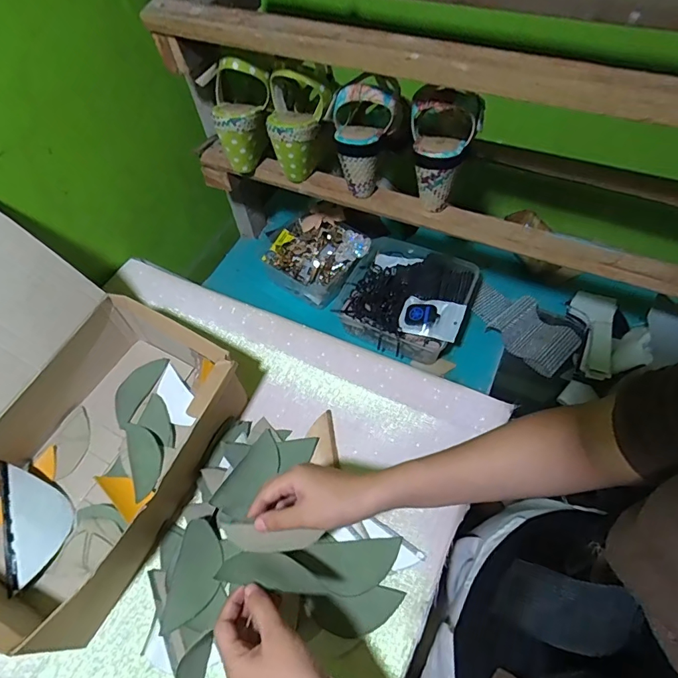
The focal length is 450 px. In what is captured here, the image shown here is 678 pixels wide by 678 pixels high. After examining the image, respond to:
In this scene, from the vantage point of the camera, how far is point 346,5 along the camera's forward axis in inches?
28.07

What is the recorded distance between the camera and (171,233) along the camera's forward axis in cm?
82.1

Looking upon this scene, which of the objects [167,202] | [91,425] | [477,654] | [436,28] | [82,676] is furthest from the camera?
[167,202]

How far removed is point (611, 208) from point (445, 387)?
51.0cm

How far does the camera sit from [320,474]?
40.8 centimetres

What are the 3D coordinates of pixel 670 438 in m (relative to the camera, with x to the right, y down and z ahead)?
(0.206, 0.062, 0.279)

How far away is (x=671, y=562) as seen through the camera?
0.206 m

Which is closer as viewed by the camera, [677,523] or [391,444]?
[677,523]

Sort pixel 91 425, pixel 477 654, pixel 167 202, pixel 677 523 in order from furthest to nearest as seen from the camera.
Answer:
pixel 167 202 → pixel 91 425 → pixel 477 654 → pixel 677 523

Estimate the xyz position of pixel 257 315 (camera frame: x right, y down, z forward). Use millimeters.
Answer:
(-119, -34, 651)

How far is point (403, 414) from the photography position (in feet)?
1.854

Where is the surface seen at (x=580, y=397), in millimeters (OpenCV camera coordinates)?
(356, 86, 662)

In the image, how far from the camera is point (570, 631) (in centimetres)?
23.6

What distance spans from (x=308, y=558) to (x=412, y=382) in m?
0.242

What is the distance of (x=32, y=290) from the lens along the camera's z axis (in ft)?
1.676

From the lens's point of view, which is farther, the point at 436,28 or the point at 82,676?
the point at 436,28

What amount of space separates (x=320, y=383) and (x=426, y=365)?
0.717 ft

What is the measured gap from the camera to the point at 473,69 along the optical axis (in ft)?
1.392

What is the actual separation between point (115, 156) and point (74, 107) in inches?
3.79

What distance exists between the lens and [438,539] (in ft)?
1.622

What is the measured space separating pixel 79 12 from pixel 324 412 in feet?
1.816

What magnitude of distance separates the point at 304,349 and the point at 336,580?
283 mm

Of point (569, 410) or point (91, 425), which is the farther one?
point (91, 425)
